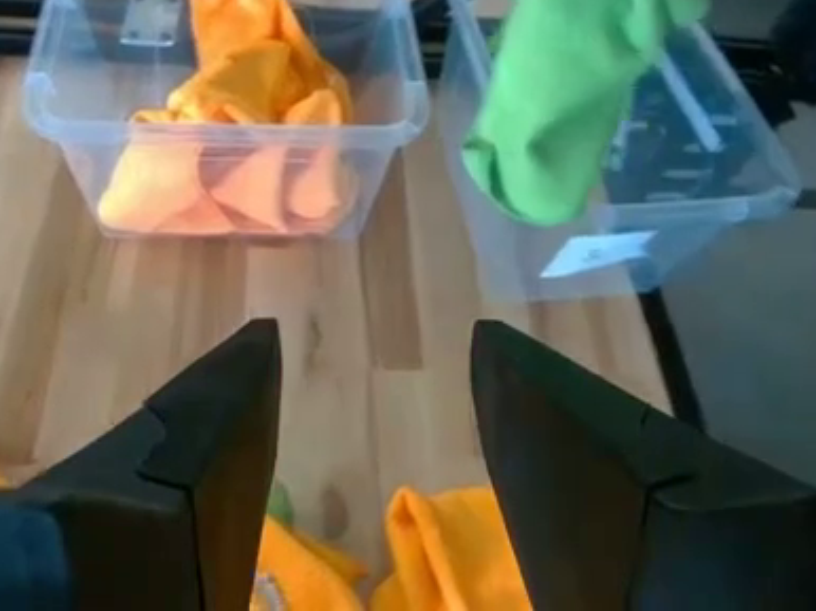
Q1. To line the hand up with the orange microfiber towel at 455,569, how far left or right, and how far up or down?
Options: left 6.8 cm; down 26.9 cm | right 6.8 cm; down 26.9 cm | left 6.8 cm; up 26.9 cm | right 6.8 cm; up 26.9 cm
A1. right 6.8 cm; down 26.9 cm

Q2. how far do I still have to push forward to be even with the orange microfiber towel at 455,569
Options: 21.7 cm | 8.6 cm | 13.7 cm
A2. 21.7 cm

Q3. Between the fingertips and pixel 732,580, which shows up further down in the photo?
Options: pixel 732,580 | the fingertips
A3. pixel 732,580

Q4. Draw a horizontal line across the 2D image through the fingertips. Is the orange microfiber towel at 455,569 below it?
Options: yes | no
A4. yes

